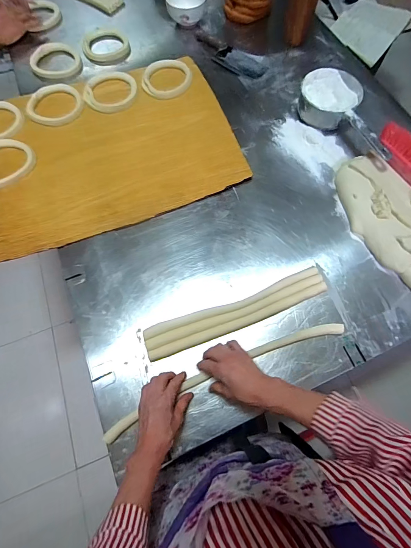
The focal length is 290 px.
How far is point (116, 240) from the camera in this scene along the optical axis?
710mm

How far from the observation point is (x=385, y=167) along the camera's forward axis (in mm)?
718

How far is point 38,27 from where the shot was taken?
39.70 inches

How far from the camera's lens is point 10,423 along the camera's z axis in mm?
1370

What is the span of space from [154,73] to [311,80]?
47.4 centimetres

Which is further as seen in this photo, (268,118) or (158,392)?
(268,118)

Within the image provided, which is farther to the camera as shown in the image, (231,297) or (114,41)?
(114,41)

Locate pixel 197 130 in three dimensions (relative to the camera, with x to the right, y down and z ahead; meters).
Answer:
(-0.021, -0.413, 0.815)

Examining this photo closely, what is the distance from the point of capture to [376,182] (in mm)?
692

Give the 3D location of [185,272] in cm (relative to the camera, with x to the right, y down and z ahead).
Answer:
(-4.5, -0.7, 67.7)

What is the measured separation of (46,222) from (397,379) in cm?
172.5

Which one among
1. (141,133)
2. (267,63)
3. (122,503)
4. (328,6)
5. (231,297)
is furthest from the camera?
(328,6)

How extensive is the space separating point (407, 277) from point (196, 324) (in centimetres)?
48.1

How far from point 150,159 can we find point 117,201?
14.9 cm

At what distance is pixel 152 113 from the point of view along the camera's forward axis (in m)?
0.844

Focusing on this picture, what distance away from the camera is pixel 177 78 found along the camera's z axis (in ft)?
2.898

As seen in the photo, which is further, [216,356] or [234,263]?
[234,263]

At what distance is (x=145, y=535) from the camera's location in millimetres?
390

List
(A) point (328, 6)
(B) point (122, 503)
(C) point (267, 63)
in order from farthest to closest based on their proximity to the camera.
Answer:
(A) point (328, 6) → (C) point (267, 63) → (B) point (122, 503)

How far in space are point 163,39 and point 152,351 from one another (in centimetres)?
106.2

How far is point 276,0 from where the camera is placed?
1274 millimetres

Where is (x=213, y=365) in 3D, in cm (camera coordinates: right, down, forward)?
(1.5, 16.0, 53.4)

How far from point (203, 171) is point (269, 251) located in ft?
0.919
